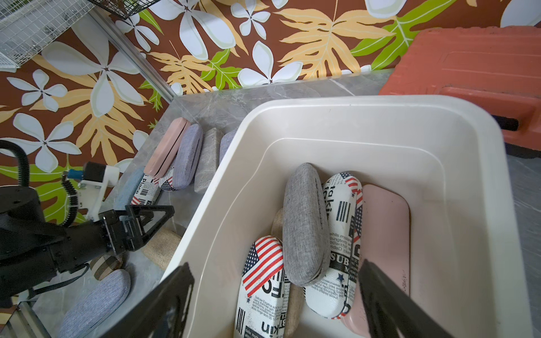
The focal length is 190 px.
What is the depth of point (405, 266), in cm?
22.6
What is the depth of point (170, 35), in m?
0.58
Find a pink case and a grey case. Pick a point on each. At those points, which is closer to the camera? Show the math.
Pink case: pixel (383, 233), depth ≈ 23.9 cm
Grey case: pixel (305, 225), depth ≈ 21.0 cm
Comparison: 21.0 < 23.9
Closer to the camera: grey case
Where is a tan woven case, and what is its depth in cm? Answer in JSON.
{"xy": [163, 246], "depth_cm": 38.4}
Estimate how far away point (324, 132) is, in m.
0.23
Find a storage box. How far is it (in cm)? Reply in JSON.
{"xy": [351, 101], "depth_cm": 19.2}
